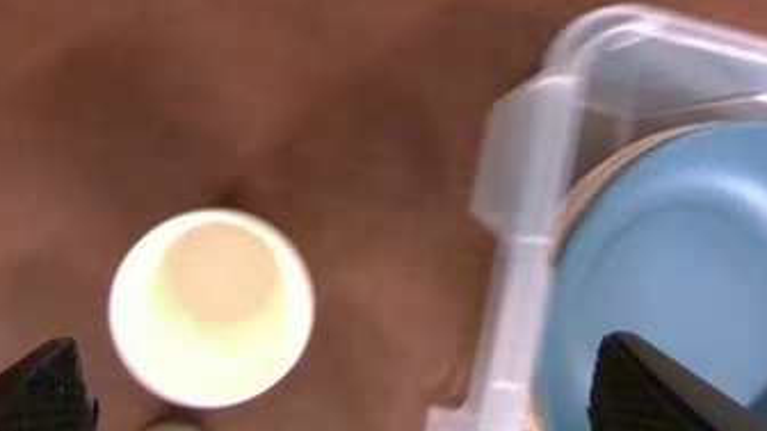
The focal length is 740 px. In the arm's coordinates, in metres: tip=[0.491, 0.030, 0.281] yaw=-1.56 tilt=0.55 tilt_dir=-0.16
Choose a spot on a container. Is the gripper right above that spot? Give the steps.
Container: pixel (649, 74)
Going straight down, the gripper lands at: (286, 226)
Error right in the image: about 0.151 m
Error up in the image: about 0.070 m
Image right, in the arm's axes = (cos(yaw), sin(yaw)) = (cos(-1.56), sin(-1.56)) = (0.011, -1.000)
Image up, in the arm's axes = (-sin(yaw), cos(yaw)) = (1.000, 0.011)
Move = error right * image right + error up * image up = 0.151 * (0.011, -1.000) + 0.070 * (1.000, 0.011) = (0.072, -0.150) m
Target = tip + move = (0.491, 0.030) + (0.072, -0.150) = (0.563, -0.120) m
Length of the move = sqrt(0.072^2 + (-0.150)^2) = 0.166 m
Lined up (within 0.02 m)? 0.166 >= 0.02, so no
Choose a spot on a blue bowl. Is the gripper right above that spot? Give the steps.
Blue bowl: pixel (745, 256)
Going straight down, the gripper lands at: (286, 226)
Error right in the image: about 0.233 m
Error up in the image: about -0.013 m
Image right, in the arm's axes = (cos(yaw), sin(yaw)) = (cos(-1.56), sin(-1.56)) = (0.011, -1.000)
Image up, in the arm's axes = (-sin(yaw), cos(yaw)) = (1.000, 0.011)
Move = error right * image right + error up * image up = 0.233 * (0.011, -1.000) + (-0.013) * (1.000, 0.011) = (-0.010, -0.233) m
Target = tip + move = (0.491, 0.030) + (-0.010, -0.233) = (0.481, -0.203) m
Length of the move = sqrt((-0.010)^2 + (-0.233)^2) = 0.233 m
Lined up (within 0.02 m)? 0.233 >= 0.02, so no
